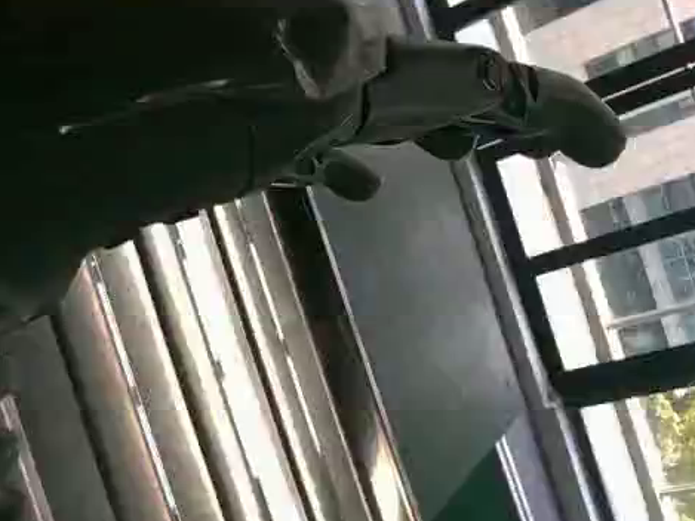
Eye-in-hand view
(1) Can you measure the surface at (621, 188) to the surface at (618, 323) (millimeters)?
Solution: About 373 millimeters
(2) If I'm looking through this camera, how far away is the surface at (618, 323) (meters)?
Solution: About 1.67 meters
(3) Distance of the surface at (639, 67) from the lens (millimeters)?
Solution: About 1562 millimeters
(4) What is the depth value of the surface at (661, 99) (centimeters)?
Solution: About 154 centimeters
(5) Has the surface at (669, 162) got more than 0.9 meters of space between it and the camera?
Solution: Yes
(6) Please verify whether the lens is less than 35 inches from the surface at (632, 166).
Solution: No
